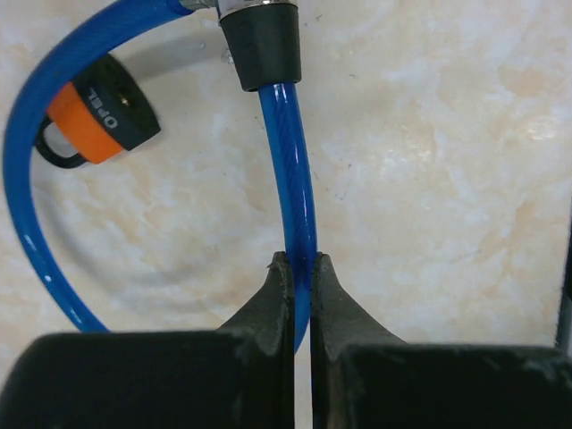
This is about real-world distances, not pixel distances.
[request] how far away is the spot at (360, 74) from the spot at (571, 133)
A rough figure will do.
[reply] 4 in
[request] Identify whichever of the spot at (360, 74) and the spot at (143, 158) lies farther from the camera.
[reply] The spot at (143, 158)
[request] Determine whether the spot at (368, 48) is located at a distance greater than 12 in from the camera. Answer yes or no.
[reply] No
[request] Relative to the spot at (424, 374), how far back does the spot at (571, 133) sit? A rough figure will do.
[reply] 6 in
[request] What distance is there between the spot at (458, 128) and the spot at (424, 374)? A rough figure will do.
[reply] 7 in
[request] Find the depth of the spot at (458, 128). A rough figure will do.
[reply] 8 in
[request] What distance separates the spot at (350, 334) from the spot at (143, 158)? A rough figure will do.
[reply] 7 in
[request] At what distance from the camera does the spot at (350, 334) appear? A rough figure will do.
[reply] 3 in
